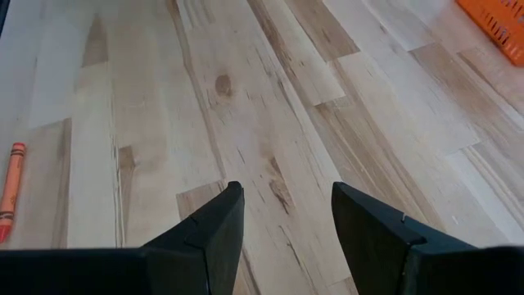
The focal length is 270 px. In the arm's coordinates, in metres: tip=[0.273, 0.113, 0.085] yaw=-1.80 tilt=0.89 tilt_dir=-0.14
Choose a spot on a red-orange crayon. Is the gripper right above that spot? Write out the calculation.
Red-orange crayon: at (8, 204)
Spot straight below the gripper: (296, 240)
Error right in the image ≈ -0.235 m
Error up in the image ≈ 0.029 m
Image right, in the arm's axes = (cos(yaw), sin(yaw)) = (cos(-1.80), sin(-1.80)) = (-0.227, -0.974)
Image up, in the arm's axes = (-sin(yaw), cos(yaw)) = (0.974, -0.227)
Move = error right × image right + error up × image up = -0.235 × (-0.227, -0.974) + 0.029 × (0.974, -0.227) = (0.082, 0.222) m
New position = tip + move = (0.273, 0.113) + (0.082, 0.222) = (0.355, 0.335) m
Length of the move = √(0.082² + 0.222²) = 0.237 m
Lined up (within 0.02 m)? 0.237 ≥ 0.02, so no
